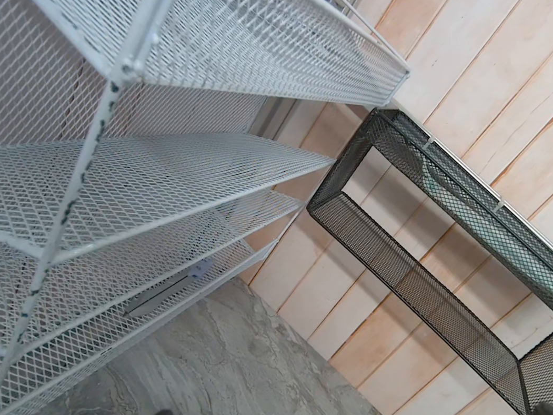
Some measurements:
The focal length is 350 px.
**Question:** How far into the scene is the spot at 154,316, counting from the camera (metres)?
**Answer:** Estimated at 0.312 m.

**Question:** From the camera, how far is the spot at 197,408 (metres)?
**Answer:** Depth: 0.457 m.

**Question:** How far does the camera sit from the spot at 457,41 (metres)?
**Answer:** 0.412 m or so.

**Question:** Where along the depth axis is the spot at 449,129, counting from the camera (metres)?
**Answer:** 0.439 m from the camera.

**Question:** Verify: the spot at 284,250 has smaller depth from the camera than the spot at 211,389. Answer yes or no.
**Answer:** No.

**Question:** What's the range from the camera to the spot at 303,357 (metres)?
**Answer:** 0.588 m, roughly.

